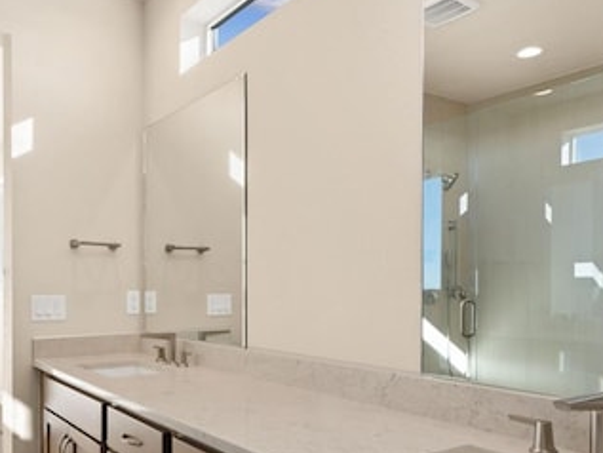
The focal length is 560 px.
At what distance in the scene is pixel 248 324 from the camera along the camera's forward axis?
219 centimetres

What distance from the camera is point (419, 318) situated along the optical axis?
5.24 feet

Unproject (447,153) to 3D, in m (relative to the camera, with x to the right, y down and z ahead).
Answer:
(0.37, -0.19, 1.60)

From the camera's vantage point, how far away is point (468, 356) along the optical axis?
1486 mm

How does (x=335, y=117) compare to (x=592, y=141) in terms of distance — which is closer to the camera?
(x=592, y=141)

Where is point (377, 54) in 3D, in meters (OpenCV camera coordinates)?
(0.21, -0.50, 1.79)

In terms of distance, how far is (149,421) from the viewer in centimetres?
144

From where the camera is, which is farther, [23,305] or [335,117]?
[23,305]

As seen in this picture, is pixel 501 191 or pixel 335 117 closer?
pixel 501 191

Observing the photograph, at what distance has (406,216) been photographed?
1.66 meters

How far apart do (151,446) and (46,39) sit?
80.7 inches

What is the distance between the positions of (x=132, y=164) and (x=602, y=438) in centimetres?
235

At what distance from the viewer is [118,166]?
2771mm

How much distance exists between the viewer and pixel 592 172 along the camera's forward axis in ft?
4.32

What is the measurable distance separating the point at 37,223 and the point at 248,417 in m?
1.60

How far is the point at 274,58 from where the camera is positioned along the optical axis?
2.15 m

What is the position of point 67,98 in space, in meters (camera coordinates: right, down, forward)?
(-1.14, -0.62, 2.61)

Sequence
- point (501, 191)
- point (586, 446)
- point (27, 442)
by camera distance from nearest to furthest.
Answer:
point (586, 446)
point (501, 191)
point (27, 442)

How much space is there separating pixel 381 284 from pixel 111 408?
92 cm

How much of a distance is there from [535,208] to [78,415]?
1587mm

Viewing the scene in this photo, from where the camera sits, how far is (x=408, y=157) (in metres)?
1.68

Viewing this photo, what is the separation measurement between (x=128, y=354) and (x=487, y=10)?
2046 mm

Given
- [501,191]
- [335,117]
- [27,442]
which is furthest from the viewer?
[27,442]
